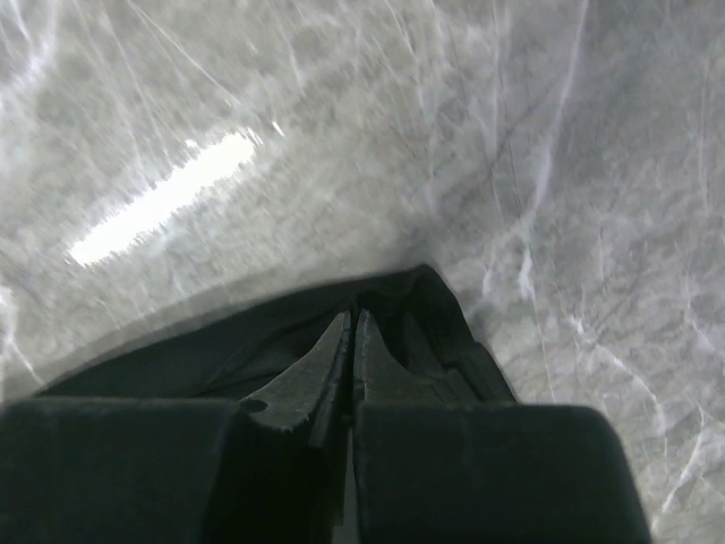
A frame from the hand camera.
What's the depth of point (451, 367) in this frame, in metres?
It's 0.196 metres away.
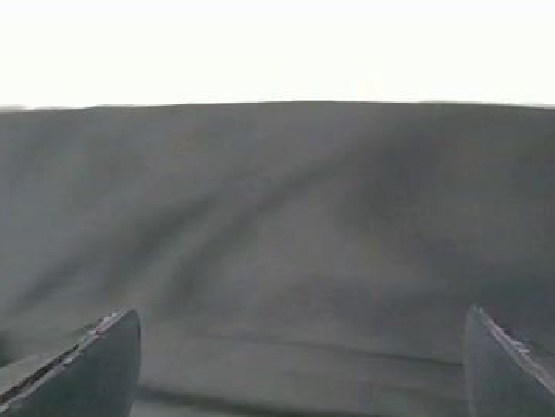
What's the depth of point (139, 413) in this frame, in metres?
It's 0.273 metres away.
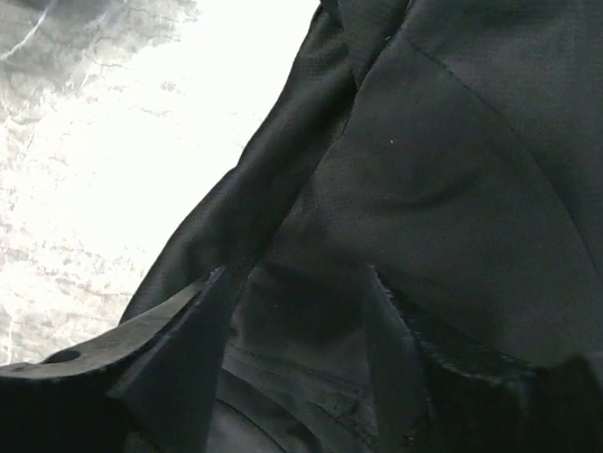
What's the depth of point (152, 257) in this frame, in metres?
It's 0.182 metres away.
